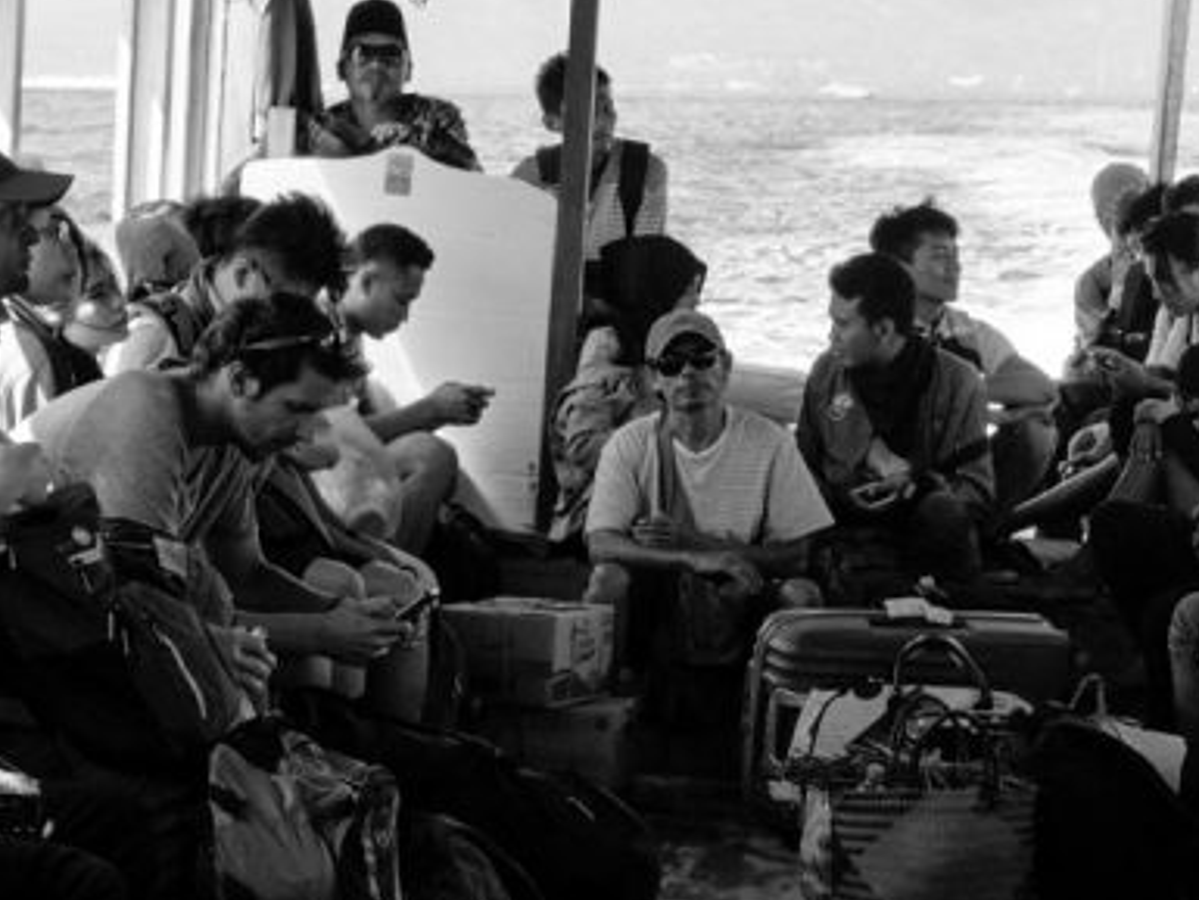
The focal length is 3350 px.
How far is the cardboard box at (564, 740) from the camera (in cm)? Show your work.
Edge pixels: (475, 726), (634, 720)
Real size ≈ 35.4 cm
Apparent size = √((634 − 475)² + (726 − 720)²) = 159 px
Depth = focal length × real size ÷ apparent size = 3350 × 35.4 ÷ 159 = 745.8 cm
